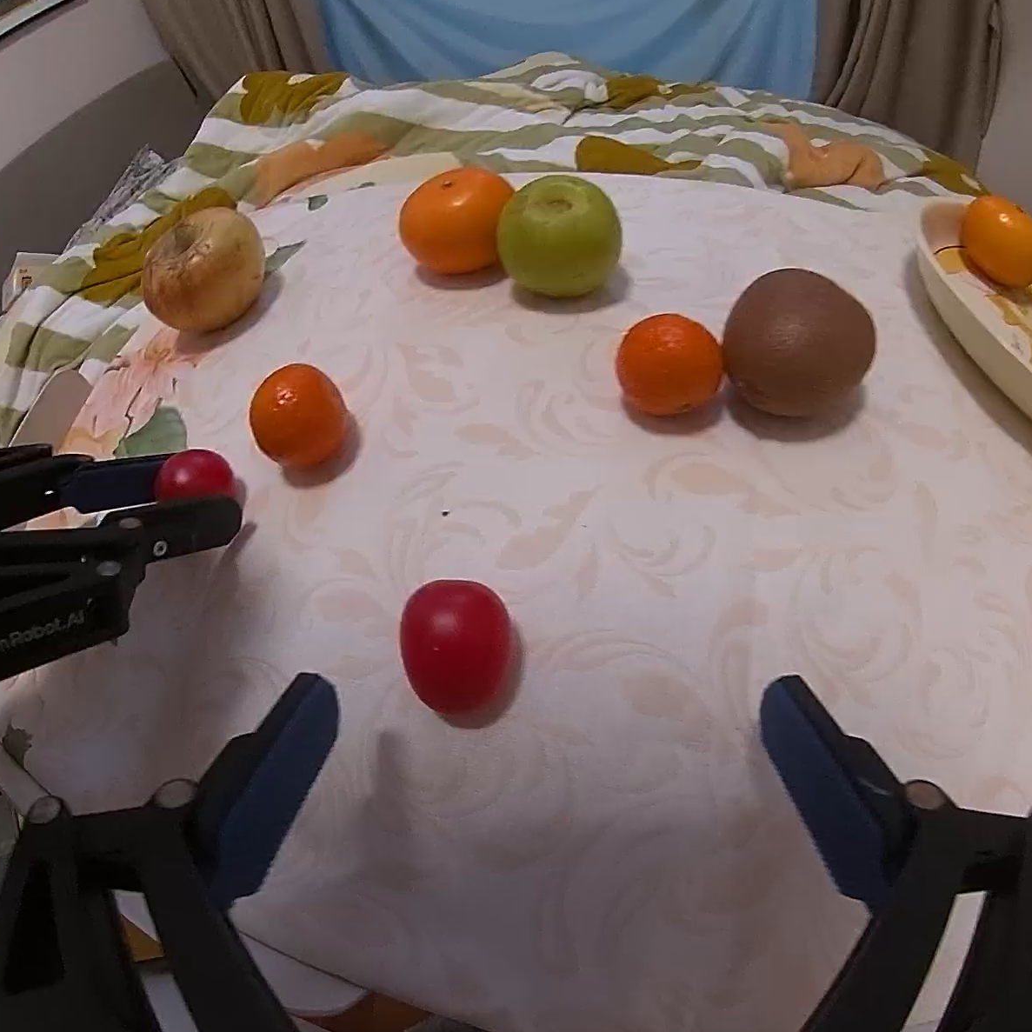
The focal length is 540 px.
If the camera wanted to lean toward the brown kiwi seen at (798, 342), which way would it lean, right or left? Right
Measuring x from the photo's centre, increasing to the right, is the cream plate seen at (962, 299)'s horizontal error positive or negative? Positive
If the red fruit seen at (456, 624) were pushed straight away from the brown kiwi seen at (798, 342), which way would it move from the camera's view, left or right? Left
